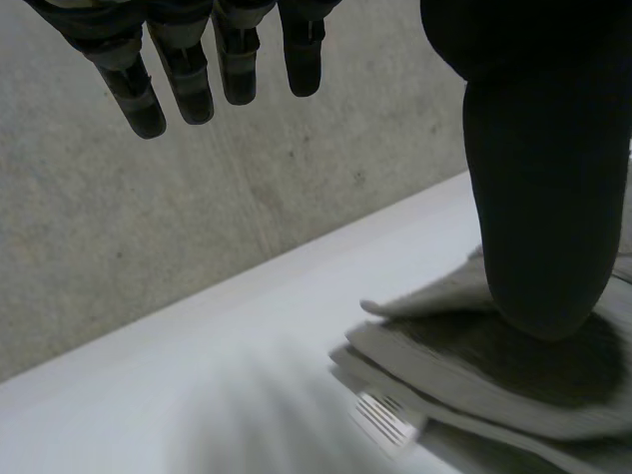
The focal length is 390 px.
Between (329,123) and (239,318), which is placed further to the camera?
(329,123)

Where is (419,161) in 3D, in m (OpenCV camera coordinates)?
(0.206, -0.151, 0.778)

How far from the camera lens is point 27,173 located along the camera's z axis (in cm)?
51.4

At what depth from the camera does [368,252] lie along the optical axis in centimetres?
54.0

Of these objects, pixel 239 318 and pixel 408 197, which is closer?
pixel 239 318

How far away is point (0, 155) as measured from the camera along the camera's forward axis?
0.501m

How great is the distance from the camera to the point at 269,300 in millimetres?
500

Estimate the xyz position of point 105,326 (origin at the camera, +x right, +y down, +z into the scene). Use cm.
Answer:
(-30.4, 13.0, 56.1)

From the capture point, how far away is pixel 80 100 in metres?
0.535

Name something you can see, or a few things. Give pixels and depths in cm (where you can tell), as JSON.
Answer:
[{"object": "grey concrete wall", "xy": [146, 246], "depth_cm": 57.9}, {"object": "small white label", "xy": [384, 420]}]

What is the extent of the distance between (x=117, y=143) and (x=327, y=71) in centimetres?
36.5

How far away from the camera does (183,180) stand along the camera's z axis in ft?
1.956

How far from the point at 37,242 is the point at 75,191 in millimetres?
84

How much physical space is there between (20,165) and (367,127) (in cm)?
54.0

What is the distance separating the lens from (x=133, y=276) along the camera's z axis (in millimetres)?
574

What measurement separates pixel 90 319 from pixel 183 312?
0.438 feet

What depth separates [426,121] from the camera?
780mm

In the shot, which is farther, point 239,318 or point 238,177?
point 238,177
